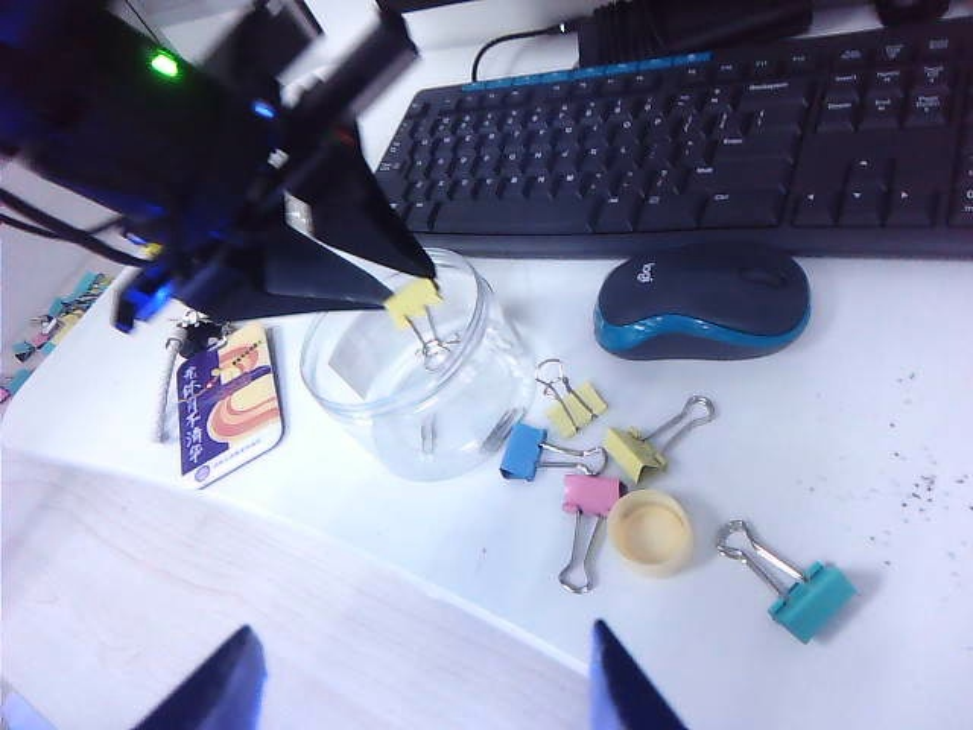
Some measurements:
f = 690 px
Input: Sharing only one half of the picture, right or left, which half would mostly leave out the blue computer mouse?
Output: left
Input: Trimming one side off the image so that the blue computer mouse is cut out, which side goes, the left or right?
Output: right
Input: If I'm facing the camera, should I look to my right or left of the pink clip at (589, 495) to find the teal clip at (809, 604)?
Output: left
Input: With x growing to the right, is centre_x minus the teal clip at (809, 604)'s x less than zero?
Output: yes
